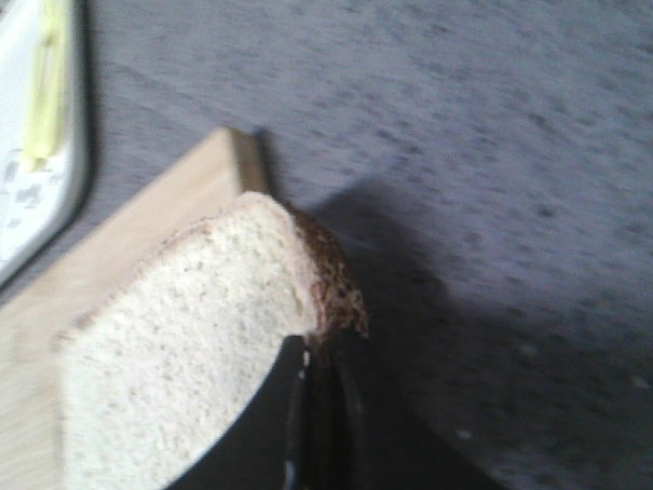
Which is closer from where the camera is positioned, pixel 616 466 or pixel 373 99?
pixel 616 466

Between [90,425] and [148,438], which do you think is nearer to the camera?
[148,438]

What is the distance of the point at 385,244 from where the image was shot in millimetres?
167

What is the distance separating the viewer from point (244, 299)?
154mm

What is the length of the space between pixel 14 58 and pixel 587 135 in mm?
469

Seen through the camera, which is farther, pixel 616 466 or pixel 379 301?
pixel 379 301

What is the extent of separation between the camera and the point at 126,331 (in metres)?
0.188

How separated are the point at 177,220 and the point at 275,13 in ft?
0.342

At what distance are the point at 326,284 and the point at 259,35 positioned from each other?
0.162m

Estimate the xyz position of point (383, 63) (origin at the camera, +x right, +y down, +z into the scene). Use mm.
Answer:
(21, -65, 190)

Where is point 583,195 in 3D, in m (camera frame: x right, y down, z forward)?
(0.065, -0.013, 0.137)

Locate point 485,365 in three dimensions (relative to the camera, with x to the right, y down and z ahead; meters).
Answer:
(0.041, 0.031, 0.141)

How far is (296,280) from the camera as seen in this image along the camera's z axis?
0.127 meters

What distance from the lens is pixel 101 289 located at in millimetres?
240

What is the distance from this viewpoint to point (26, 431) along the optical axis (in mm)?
250

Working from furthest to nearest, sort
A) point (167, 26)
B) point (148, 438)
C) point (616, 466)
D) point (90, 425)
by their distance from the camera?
point (167, 26), point (90, 425), point (148, 438), point (616, 466)

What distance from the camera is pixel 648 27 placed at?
13.7cm

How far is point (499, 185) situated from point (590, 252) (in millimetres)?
31

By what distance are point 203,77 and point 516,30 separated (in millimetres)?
158

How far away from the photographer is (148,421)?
17.1 centimetres

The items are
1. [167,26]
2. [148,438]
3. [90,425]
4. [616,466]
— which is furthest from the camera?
[167,26]

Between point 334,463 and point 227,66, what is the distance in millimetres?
205

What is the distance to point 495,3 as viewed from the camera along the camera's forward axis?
16.7 cm
